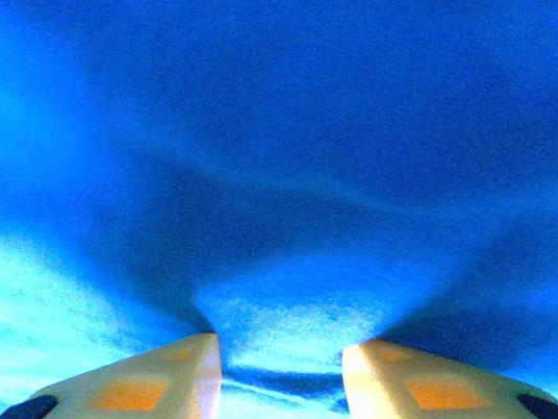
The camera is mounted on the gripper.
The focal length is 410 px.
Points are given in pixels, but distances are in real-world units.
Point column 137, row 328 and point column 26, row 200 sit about 41 mm from each other.
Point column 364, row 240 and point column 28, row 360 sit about 110 mm from each other.
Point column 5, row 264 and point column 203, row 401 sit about 53 mm from each other.
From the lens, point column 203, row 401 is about 76 mm away.
